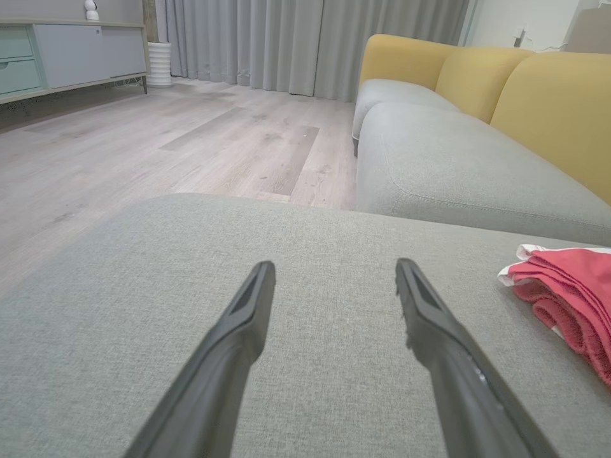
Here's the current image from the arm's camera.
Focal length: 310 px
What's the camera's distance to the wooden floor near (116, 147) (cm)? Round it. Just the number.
159

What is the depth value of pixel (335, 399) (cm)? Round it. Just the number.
19

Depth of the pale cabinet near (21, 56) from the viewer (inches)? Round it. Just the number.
64

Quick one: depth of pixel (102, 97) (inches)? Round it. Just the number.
96

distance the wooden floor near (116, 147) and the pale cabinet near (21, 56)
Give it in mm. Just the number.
679

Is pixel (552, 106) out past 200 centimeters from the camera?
No.

